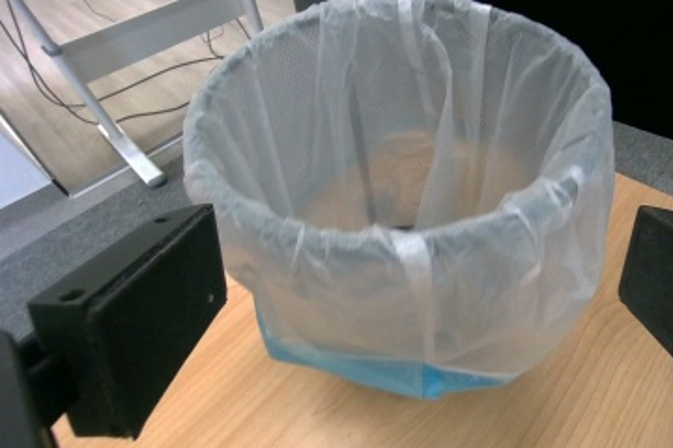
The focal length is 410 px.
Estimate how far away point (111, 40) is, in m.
1.440
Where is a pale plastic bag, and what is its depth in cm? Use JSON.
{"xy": [400, 146], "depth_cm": 38.9}
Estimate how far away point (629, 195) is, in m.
0.525
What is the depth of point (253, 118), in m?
0.282
